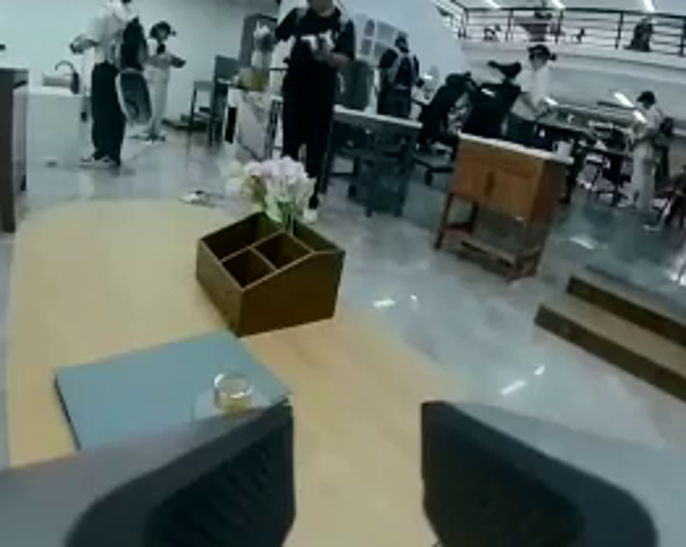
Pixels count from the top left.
Camera-wise, point [35, 346] or point [153, 215], which is closer? Tell me briefly. Looks like point [35, 346].
Camera-wise, point [312, 391] or point [1, 323], which is closer? Tell me briefly. Looks like point [312, 391].
Camera-wise, point [404, 187] or point [333, 317], which is closer? Tell me briefly. Looks like point [333, 317].
depth of point [116, 64]
Tell me briefly. Point [116, 64] sits about 247 centimeters away.
